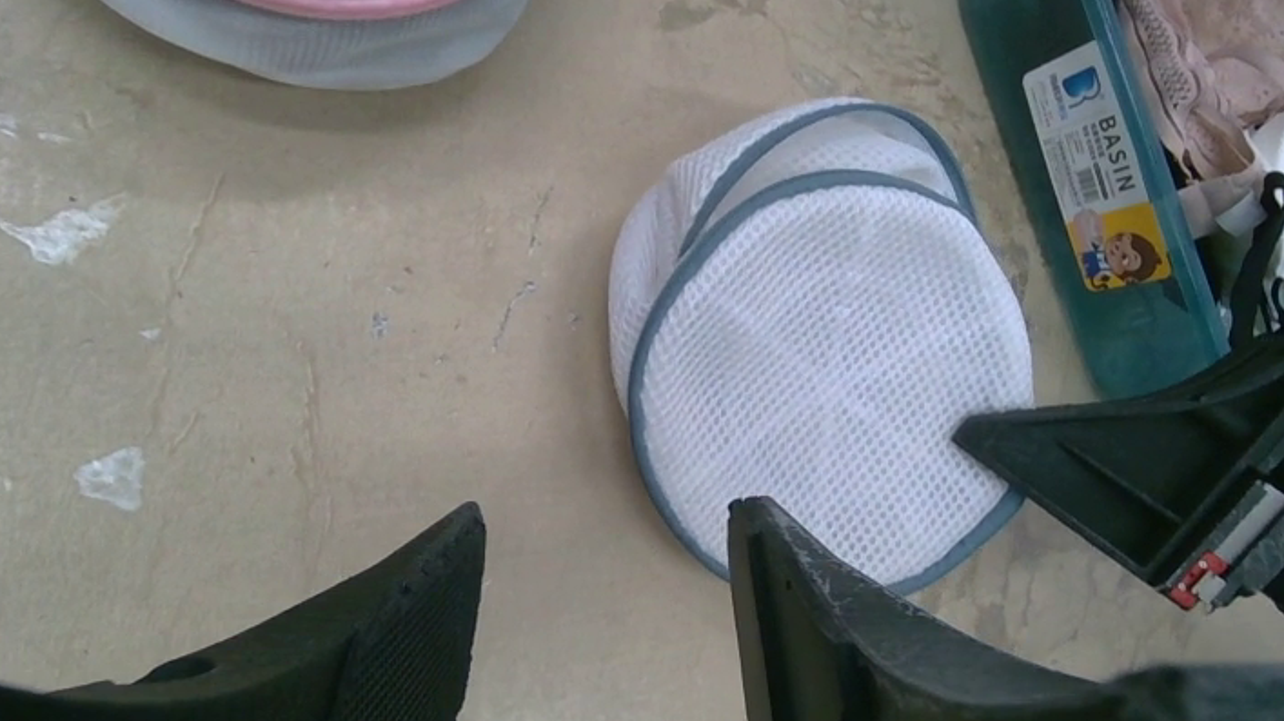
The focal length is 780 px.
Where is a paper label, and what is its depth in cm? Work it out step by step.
Position in the image: (1068, 88)
Edges: (1060, 59), (1130, 284)
Size in the image = √((1130 - 1060)² + (284 - 59)²) = 236 px
Real size ≈ 12.2 cm
Distance = focal length × real size / size in the image = 780 × 12.2 / 236 = 40.3 cm
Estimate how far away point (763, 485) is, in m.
0.29
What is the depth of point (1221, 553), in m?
0.26
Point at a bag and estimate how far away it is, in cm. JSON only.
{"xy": [821, 333], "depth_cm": 28.2}
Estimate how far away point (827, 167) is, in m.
0.27
